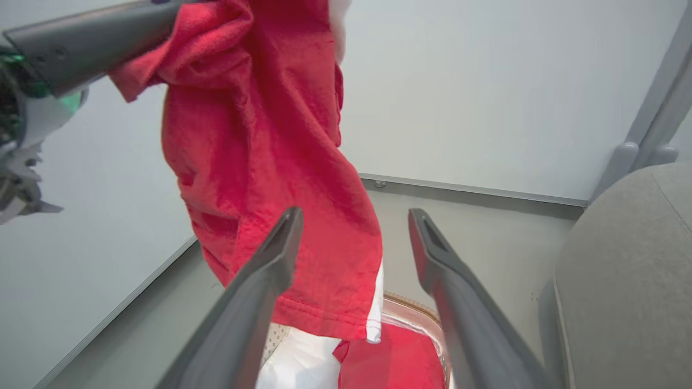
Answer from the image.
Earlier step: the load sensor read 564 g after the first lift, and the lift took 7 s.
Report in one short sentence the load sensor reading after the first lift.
The load sensor read 564 g after the first lift.
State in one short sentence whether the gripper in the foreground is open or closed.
The gripper is open.
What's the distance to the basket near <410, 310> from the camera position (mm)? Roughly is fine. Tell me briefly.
That's 409 millimetres.
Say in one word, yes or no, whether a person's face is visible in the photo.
No
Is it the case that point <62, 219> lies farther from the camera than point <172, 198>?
no
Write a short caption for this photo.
Red cloth held above a container
